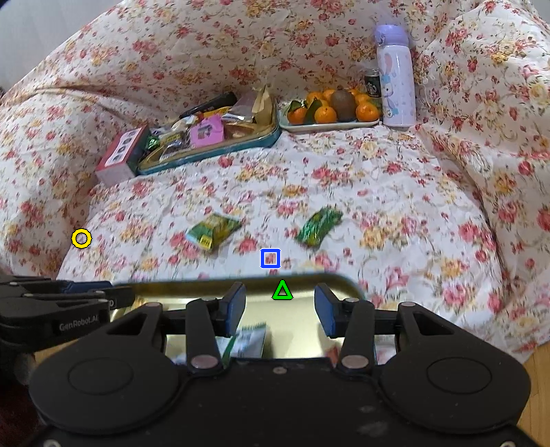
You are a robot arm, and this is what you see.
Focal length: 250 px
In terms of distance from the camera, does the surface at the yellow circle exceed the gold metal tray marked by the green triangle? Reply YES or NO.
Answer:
YES.
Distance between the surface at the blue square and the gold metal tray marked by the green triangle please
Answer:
51 mm.
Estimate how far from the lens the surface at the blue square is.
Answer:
288 mm.
